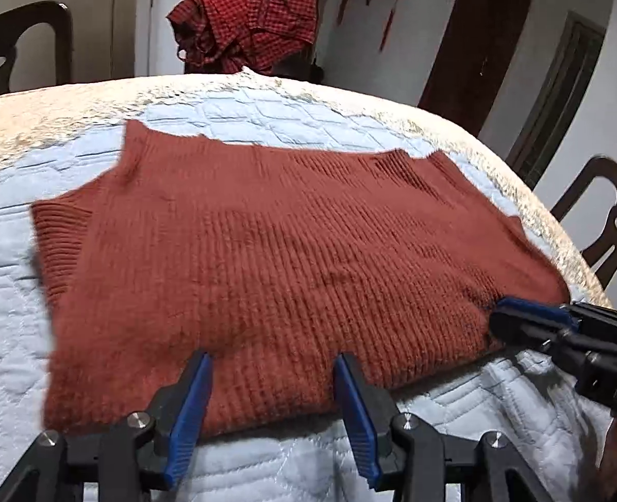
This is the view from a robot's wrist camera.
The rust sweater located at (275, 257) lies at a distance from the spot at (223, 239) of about 29 millimetres.
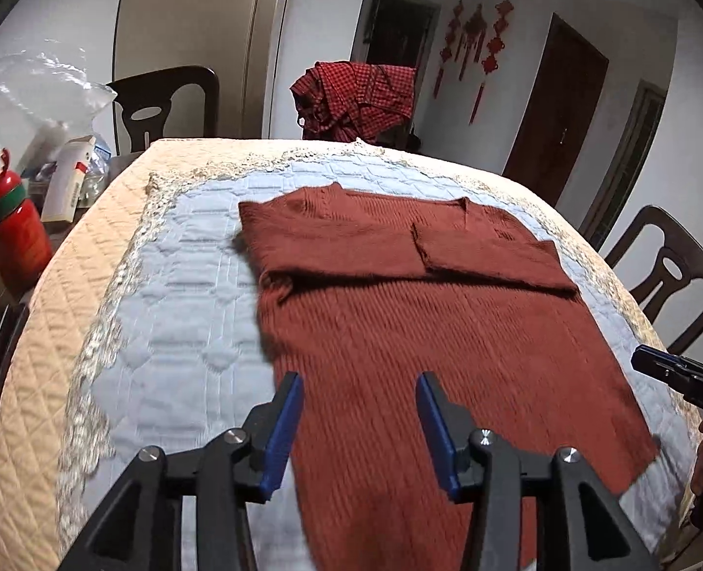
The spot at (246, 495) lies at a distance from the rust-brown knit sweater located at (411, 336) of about 162 millimetres.
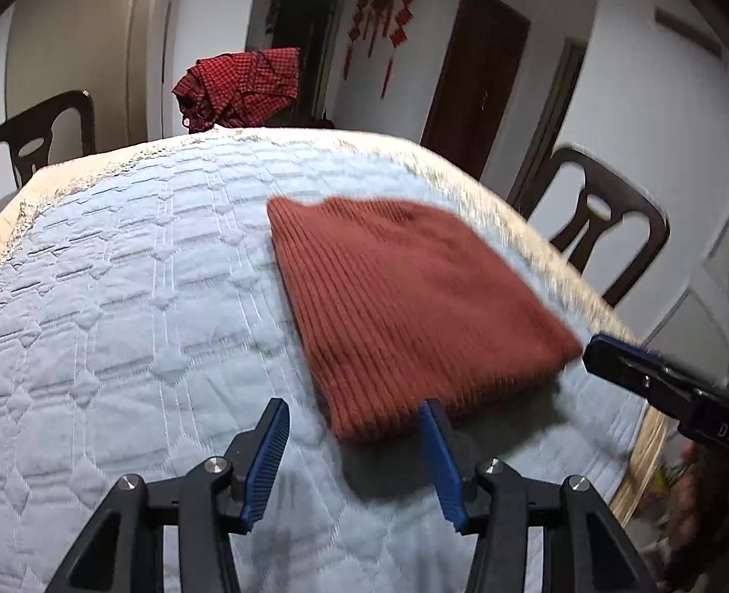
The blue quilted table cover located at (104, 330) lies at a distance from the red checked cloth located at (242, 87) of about 1087 millimetres.
